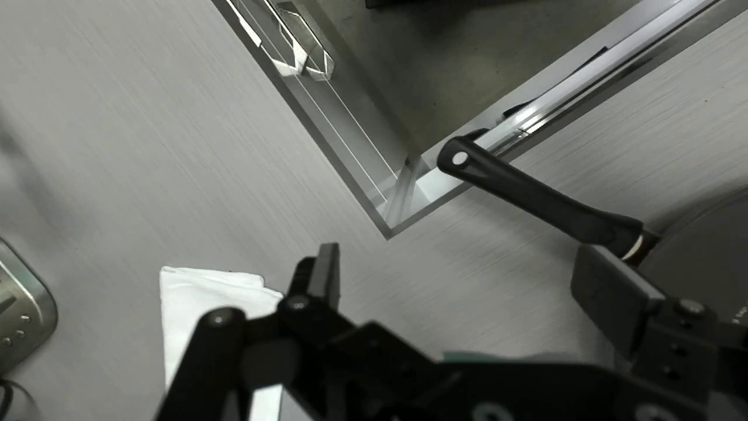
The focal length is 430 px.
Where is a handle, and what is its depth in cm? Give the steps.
Pixel: (598, 227)
Edges: (442, 149), (639, 245)
Size in pixels = √((639 − 442)² + (245 − 149)²) = 219 px
Real size ≈ 18.4 cm
Depth = focal length × real size / size in pixels = 430 × 18.4 / 219 = 36.1 cm
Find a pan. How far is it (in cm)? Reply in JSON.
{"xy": [689, 259], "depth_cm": 39.5}
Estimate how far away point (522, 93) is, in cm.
115.6
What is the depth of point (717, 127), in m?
0.372
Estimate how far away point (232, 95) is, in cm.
43.9
